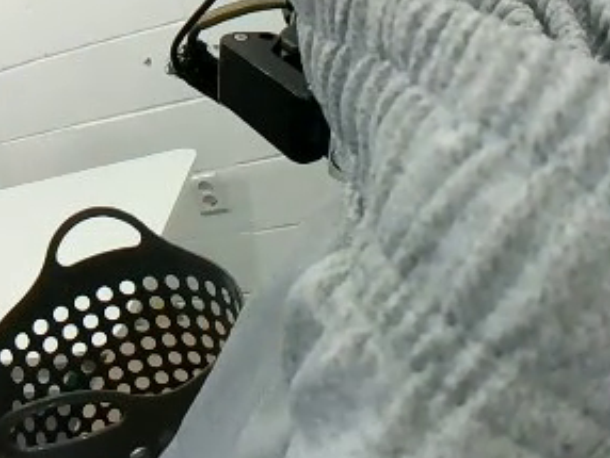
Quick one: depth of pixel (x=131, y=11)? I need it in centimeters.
173 centimetres.

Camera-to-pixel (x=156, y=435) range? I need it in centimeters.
50 centimetres.

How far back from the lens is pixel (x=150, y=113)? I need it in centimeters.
184 centimetres.

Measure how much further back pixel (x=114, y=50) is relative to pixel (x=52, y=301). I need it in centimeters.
113 centimetres.

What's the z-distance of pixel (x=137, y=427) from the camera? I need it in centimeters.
49 centimetres.

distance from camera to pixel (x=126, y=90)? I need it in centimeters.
182 centimetres.

